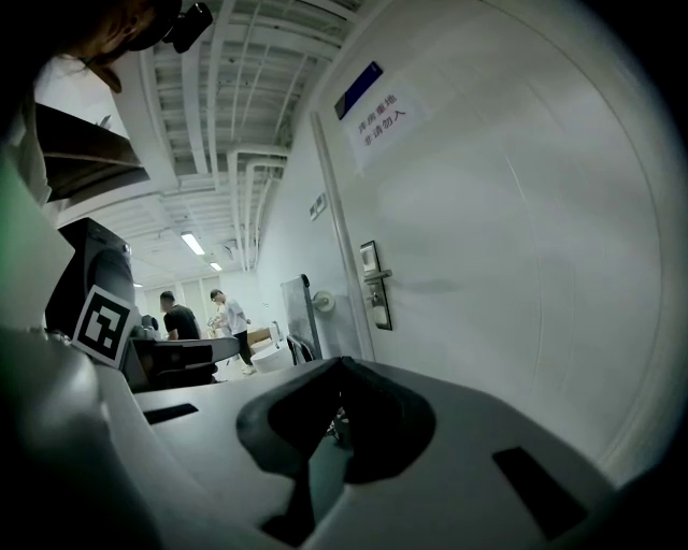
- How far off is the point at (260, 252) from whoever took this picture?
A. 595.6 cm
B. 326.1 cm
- B. 326.1 cm
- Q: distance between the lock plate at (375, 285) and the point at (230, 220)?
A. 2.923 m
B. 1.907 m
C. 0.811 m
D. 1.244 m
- A. 2.923 m
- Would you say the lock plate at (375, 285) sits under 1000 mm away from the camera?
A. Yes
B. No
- A. Yes
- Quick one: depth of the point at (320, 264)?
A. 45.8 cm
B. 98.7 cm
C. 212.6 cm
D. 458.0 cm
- B. 98.7 cm
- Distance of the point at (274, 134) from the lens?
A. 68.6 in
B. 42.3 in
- B. 42.3 in
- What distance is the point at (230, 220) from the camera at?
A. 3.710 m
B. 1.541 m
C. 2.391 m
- C. 2.391 m
